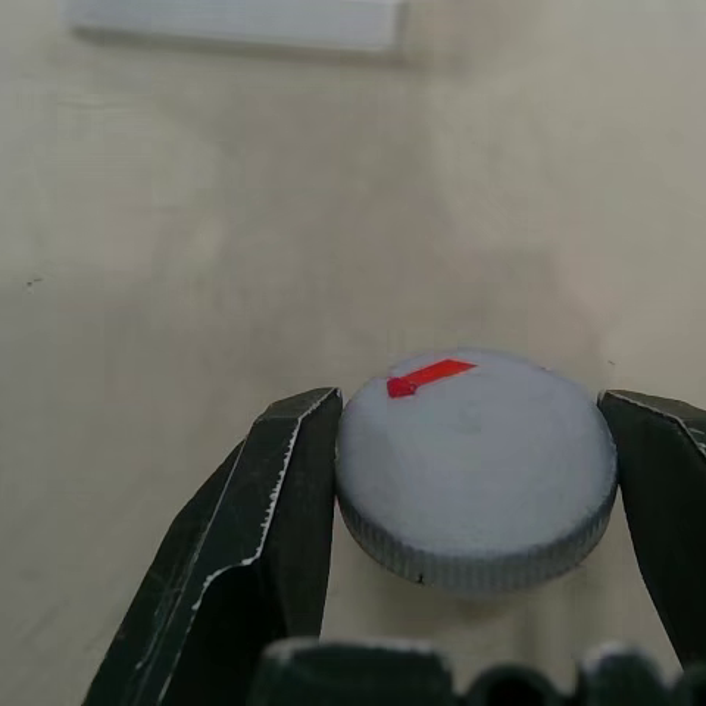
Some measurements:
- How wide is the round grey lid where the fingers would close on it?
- ~1.7 in
